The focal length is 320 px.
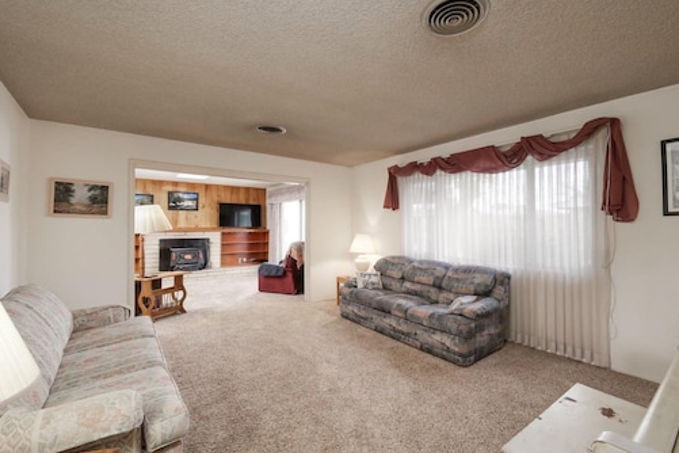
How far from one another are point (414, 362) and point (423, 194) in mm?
2217

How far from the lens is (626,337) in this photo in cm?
254

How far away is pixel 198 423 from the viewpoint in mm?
2108

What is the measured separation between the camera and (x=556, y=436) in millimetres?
1210

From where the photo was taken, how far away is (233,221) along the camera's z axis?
8.66 meters

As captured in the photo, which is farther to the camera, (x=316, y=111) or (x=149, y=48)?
(x=316, y=111)

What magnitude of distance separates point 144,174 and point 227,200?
2.00 m

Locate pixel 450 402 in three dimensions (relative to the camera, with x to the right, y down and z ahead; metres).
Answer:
(0.80, 1.24, 2.23)

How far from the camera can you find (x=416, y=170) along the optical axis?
424cm

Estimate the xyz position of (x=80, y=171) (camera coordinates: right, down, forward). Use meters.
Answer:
(-2.75, -0.59, 3.58)

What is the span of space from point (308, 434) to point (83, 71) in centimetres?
284

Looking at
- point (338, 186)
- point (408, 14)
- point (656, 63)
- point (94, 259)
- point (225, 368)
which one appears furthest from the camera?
point (338, 186)

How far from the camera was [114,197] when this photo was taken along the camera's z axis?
374 cm

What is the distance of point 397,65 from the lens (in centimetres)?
207

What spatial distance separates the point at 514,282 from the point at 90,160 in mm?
4773

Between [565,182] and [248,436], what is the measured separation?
130 inches

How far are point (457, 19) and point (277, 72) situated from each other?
1.20 meters

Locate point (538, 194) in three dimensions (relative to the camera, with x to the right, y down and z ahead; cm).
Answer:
(202, -32, 308)

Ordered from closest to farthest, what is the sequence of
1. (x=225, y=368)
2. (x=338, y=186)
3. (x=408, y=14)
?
(x=408, y=14) < (x=225, y=368) < (x=338, y=186)

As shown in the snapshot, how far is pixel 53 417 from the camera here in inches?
46.2

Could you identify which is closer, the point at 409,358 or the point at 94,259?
the point at 409,358

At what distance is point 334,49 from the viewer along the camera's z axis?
190cm

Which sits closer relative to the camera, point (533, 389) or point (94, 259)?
point (533, 389)
